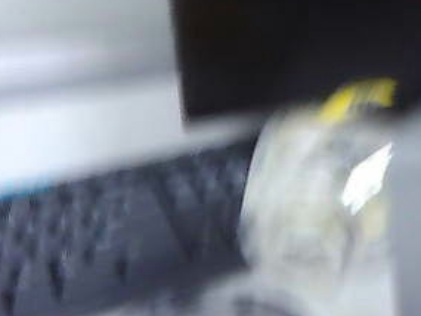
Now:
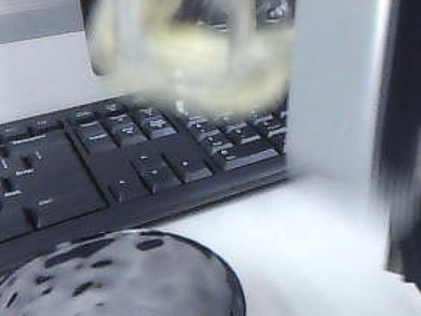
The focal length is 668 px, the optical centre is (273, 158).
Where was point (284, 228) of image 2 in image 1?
[361, 290]
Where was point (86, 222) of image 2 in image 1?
[171, 277]
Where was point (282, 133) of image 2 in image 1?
hidden
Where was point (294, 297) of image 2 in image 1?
out of view
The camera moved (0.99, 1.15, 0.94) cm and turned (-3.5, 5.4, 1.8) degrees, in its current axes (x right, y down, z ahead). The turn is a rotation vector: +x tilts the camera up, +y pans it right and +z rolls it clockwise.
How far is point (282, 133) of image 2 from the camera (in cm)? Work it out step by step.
Match in image 1: hidden, so can't triangulate
Estimated depth ≈ 41.5 cm
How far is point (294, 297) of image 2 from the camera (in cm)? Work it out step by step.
Match in image 1: out of view, so can't triangulate
Estimated depth ≈ 33.1 cm
